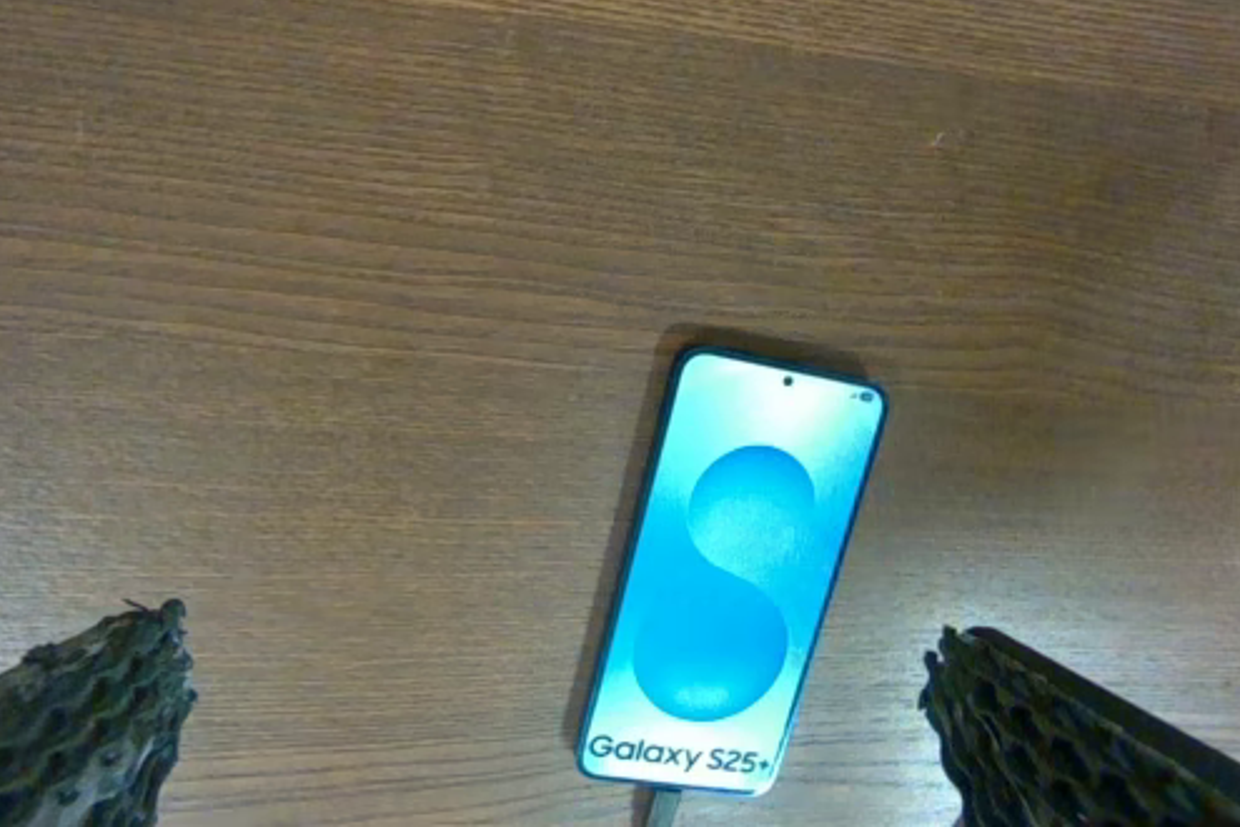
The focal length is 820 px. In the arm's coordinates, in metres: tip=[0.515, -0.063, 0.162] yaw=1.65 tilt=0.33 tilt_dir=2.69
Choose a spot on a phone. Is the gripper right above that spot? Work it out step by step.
Phone: at (765, 447)
Spot straight below the gripper: (482, 392)
Error right in the picture ≈ 0.093 m
Error up in the picture ≈ -0.018 m
Picture right, in the arm's axes = (cos(yaw), sin(yaw)) = (cos(1.65), sin(1.65)) = (-0.079, 0.997)
Picture up, in the arm's axes = (-sin(yaw), cos(yaw)) = (-0.997, -0.079)
Move = error right × picture right + error up × picture up = 0.093 × (-0.079, 0.997) + (-0.018) × (-0.997, -0.079) = (0.011, 0.094) m
Target = tip + move = (0.515, -0.063) + (0.011, 0.094) = (0.526, 0.031) m
Distance to move = √(0.011² + 0.094²) = 0.095 m
Lined up (within 0.02 m)? 0.095 ≥ 0.02, so no
